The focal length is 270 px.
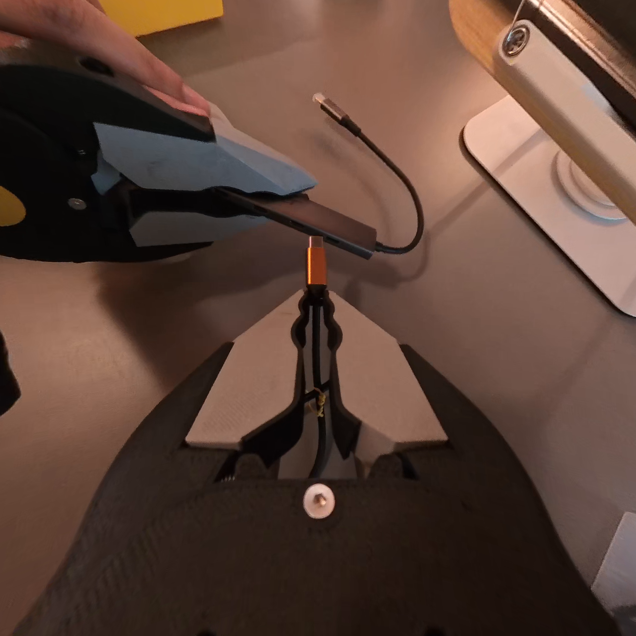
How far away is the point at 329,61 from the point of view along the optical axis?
0.245 metres

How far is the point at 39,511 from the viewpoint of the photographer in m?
0.146

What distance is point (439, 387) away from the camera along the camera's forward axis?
3.09 inches

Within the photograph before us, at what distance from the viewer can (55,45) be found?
0.084m

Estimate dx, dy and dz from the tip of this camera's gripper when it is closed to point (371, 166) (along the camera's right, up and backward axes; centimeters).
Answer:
(4.6, 11.3, -7.2)

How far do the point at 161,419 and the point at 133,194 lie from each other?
117 millimetres

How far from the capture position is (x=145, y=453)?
2.40 inches

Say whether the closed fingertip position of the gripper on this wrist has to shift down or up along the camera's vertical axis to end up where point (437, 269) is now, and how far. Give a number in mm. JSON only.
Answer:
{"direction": "up", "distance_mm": 24}

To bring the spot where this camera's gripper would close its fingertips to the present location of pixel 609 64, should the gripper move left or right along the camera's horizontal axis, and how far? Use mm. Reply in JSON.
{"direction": "right", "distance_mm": 145}

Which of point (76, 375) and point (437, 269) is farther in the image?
point (437, 269)

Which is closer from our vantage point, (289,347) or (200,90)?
(289,347)

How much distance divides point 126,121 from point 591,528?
0.336m

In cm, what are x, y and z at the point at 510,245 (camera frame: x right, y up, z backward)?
(16.0, 6.1, -22.2)

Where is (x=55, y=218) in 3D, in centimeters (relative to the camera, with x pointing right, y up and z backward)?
(-11.3, 4.3, -11.5)

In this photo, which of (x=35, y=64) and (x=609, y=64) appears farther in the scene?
(x=609, y=64)

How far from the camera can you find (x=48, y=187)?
104 millimetres

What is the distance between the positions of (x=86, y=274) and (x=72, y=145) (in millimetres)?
109

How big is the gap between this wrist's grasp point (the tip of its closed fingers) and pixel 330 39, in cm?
26.8

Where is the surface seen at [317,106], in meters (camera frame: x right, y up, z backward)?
(0.000, 0.184, -0.232)

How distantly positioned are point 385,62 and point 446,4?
118 mm

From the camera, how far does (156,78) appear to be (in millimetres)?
109

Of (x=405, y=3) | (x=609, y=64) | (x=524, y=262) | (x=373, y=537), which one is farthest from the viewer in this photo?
(x=405, y=3)

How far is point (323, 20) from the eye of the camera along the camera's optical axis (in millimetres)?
256

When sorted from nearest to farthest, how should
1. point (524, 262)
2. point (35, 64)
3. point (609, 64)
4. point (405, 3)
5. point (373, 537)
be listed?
point (373, 537), point (35, 64), point (609, 64), point (524, 262), point (405, 3)

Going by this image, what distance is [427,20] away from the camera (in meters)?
0.273

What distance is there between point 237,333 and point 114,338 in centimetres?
7.6
